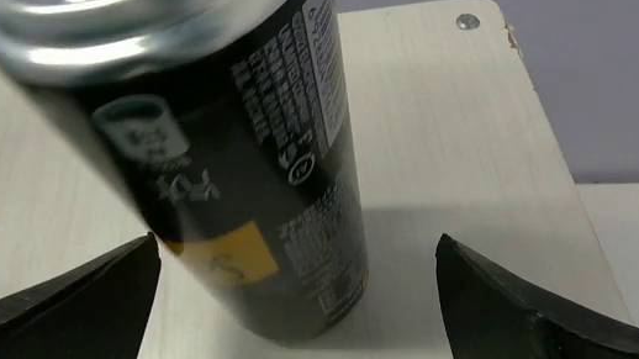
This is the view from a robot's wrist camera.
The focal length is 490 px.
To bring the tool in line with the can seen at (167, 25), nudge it left.
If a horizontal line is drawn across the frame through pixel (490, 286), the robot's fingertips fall above it.
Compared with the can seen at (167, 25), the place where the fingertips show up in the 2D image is lower.
